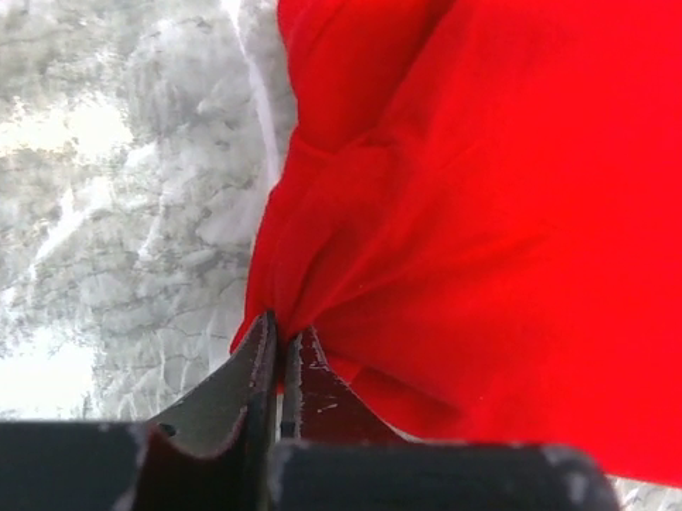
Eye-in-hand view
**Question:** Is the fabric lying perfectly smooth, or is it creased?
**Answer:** creased and bunched up

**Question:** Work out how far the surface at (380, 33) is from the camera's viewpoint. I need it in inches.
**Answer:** Approx. 5.9 inches.

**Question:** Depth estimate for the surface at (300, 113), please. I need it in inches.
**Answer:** Approx. 5.8 inches.

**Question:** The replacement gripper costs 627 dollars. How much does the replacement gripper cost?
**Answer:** 627 dollars

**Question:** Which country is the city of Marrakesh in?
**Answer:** Marrakesh is in Morocco.

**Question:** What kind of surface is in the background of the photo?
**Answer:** It is a shiny grey and white surface with a marbled look.

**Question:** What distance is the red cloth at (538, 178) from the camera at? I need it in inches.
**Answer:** Approx. 6.7 inches.

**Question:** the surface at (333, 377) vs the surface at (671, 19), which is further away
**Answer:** The surface at (671, 19).

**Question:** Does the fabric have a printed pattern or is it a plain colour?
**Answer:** a plain colour

